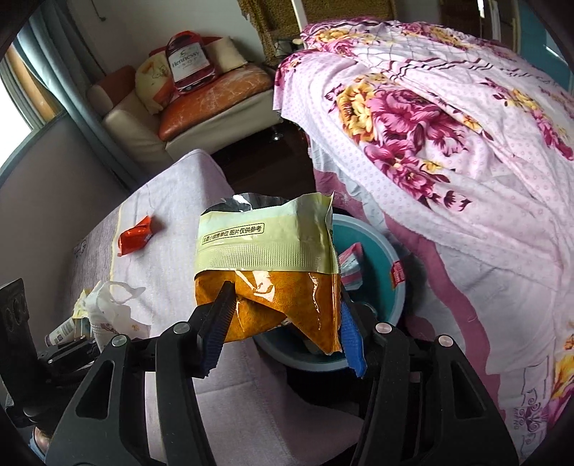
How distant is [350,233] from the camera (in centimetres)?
34.0

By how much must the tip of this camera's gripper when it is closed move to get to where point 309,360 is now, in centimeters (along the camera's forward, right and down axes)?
(12.0, 3.2, 13.0)

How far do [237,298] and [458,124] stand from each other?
340mm

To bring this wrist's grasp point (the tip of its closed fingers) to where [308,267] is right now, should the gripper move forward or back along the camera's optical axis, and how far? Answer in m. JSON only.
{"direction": "back", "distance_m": 0.033}

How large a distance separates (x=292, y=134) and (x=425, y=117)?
1.123m

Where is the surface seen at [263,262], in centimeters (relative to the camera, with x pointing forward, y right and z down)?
(9.9, -0.9, 1.4)

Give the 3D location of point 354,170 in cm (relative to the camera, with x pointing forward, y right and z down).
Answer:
(36.8, 12.7, -10.9)

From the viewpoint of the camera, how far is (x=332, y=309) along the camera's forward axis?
3.83 inches

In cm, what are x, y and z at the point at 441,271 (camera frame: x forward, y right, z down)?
(24.5, 21.9, 5.5)

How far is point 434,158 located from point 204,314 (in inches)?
10.94

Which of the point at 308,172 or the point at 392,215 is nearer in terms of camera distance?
the point at 392,215

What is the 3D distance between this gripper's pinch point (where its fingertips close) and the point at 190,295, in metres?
0.198

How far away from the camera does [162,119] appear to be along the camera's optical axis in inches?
39.38

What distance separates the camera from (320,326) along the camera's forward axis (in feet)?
0.321

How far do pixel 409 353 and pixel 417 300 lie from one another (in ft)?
1.146

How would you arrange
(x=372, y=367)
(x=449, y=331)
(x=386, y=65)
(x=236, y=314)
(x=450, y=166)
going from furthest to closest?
(x=386, y=65) → (x=449, y=331) → (x=450, y=166) → (x=236, y=314) → (x=372, y=367)

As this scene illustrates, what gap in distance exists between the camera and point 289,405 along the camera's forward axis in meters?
0.214

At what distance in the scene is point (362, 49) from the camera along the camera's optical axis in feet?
1.170

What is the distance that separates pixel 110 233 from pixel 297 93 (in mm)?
595

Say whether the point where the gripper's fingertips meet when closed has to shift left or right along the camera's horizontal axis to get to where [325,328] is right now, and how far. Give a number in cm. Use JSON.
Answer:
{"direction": "right", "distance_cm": 1.9}

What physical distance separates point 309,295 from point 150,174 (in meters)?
1.253

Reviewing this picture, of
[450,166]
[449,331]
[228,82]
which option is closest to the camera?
[450,166]

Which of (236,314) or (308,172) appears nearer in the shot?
(236,314)

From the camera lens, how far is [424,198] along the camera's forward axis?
215 mm

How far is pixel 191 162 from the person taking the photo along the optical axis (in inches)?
17.63

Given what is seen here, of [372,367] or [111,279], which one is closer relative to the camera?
[372,367]

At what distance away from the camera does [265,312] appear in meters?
0.123
